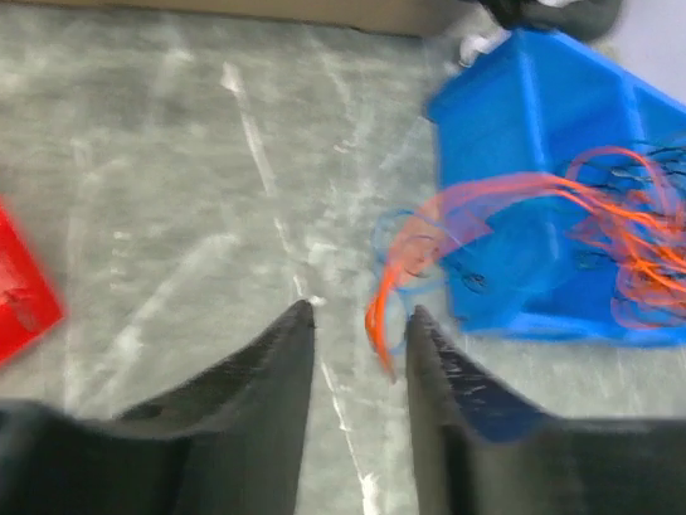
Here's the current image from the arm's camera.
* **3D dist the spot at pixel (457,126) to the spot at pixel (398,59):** 3 in
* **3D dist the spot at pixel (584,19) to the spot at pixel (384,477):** 23 in
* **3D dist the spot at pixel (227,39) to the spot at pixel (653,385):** 21 in
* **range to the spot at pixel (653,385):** 22 in
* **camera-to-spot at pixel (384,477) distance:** 14 in
